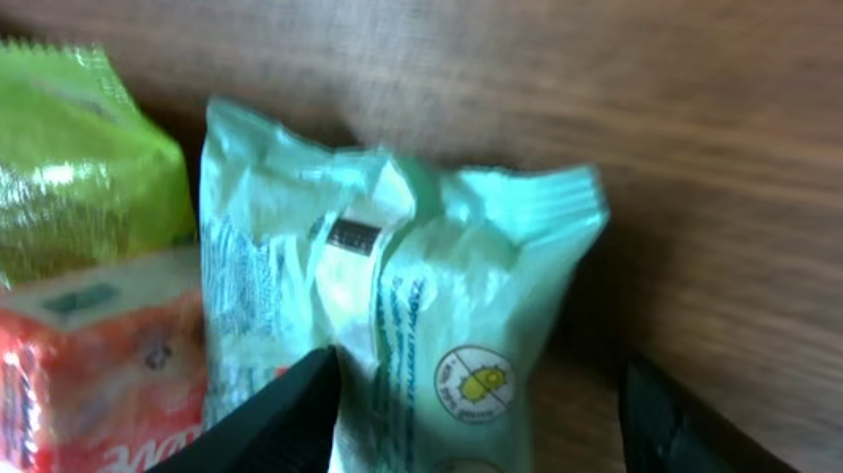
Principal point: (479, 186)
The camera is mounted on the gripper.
Give me the position of the orange Kimberly-Clark tissue pack, taking the gripper's closed fingertip point as the reference, in inches along the camera axes (x right, y down, z forward).
-2.7, -0.2, -0.2
